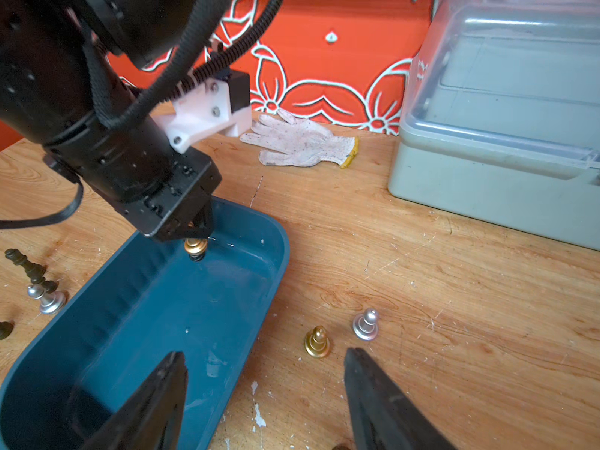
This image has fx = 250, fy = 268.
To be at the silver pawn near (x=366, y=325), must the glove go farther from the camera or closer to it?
closer

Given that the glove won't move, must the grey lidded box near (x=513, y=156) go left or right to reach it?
left

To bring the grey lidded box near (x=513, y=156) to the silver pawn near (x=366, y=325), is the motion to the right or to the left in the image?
left

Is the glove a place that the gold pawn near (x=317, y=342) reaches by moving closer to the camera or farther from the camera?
farther

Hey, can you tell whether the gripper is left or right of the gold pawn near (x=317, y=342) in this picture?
left

